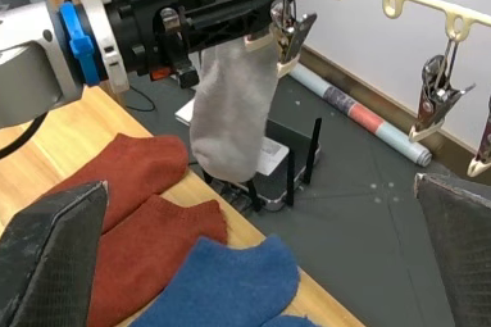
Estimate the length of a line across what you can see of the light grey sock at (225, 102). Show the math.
Real size ~ 6.2 cm
Endpoints: (194, 96), (268, 111)
Size in the image = sqrt((268 - 194)**2 + (111 - 96)**2) = 76 px
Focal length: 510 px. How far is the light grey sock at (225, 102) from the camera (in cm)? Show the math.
Distance from the camera = focal length * real size / size in the image = 510 * 6.2 / 76 = 41.6 cm
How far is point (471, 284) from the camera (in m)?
0.084
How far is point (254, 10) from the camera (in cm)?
30.7
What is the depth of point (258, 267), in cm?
41.5
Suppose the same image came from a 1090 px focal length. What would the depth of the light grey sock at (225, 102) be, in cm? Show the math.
Distance from the camera = focal length * real size / size in the image = 1090 * 6.2 / 76 = 88.9 cm
